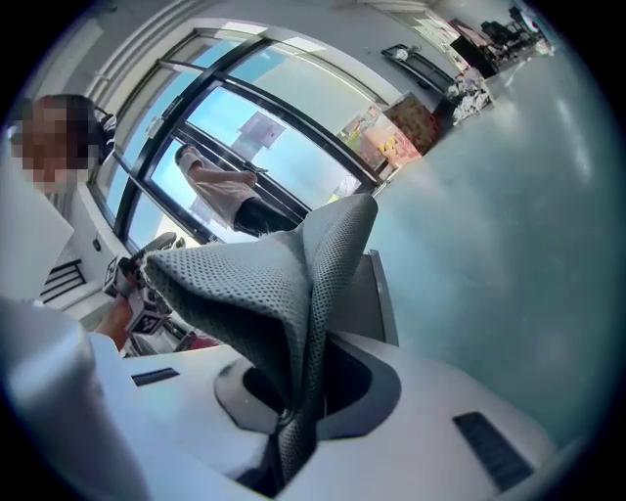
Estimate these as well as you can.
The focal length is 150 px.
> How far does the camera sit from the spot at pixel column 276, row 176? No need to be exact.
Approximately 135 cm.
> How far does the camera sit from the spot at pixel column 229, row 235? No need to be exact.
Approximately 144 cm.
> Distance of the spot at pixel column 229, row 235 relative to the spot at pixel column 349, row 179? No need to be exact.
Approximately 140 cm.
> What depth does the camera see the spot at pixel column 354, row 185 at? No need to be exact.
Approximately 146 cm.
